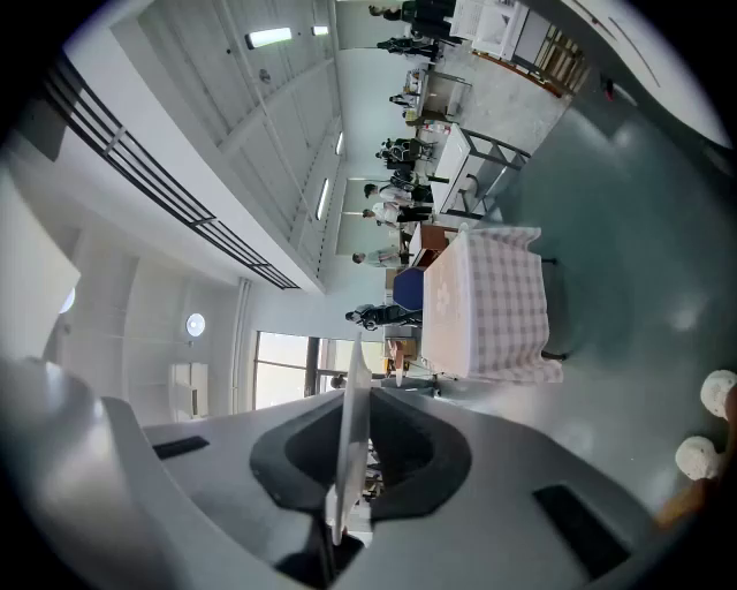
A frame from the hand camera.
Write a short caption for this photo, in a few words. Sideways fisheye view of a busy workspace
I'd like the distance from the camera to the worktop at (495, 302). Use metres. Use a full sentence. The worktop at (495, 302) appears at a camera distance of 0.61 m.
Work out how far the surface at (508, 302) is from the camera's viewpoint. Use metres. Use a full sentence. The surface at (508, 302) lies at roughly 0.61 m from the camera.
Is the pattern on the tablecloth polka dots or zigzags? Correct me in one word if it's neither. Checked
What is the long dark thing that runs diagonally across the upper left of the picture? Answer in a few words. A black metal railing
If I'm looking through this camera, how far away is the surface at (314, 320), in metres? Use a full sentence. The surface at (314, 320) is at a depth of 4.48 m.
